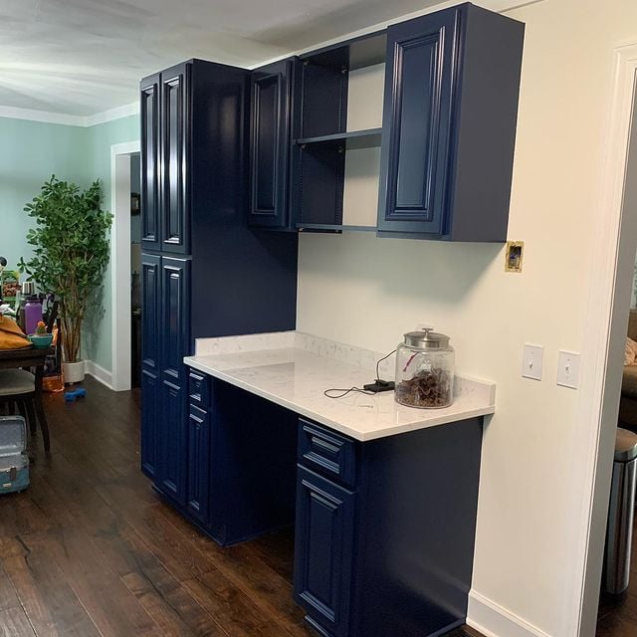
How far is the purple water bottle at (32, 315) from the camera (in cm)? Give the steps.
Edges: (32, 296), (32, 334)
Physical span ≈ 30.7 cm
Apparent span = 334 - 296 = 38 px
Focal length ≈ 640 px
Distance = focal length * physical span / apparent span = 640 * 30.7 / 38 = 517.1 cm
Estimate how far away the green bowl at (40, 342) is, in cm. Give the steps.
Edges: (28, 339), (52, 337)
Physical span ≈ 15.1 cm
Apparent span = sqrt((52 - 28)^2 + (339 - 337)^2) = 24 px
Distance = focal length * physical span / apparent span = 640 * 15.1 / 24 = 402.7 cm
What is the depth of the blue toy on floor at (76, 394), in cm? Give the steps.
Edges: (64, 398), (86, 390)
Physical span ≈ 19.9 cm
Apparent span = sqrt((86 - 64)^2 + (398 - 390)^2) = 23 px
Distance = focal length * physical span / apparent span = 640 * 19.9 / 23 = 553.7 cm
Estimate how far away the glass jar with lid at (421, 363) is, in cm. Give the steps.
Edges: (424, 328), (424, 408)
Physical span ≈ 31.1 cm
Apparent span = 408 - 328 = 80 px
Distance = focal length * physical span / apparent span = 640 * 31.1 / 80 = 248.8 cm
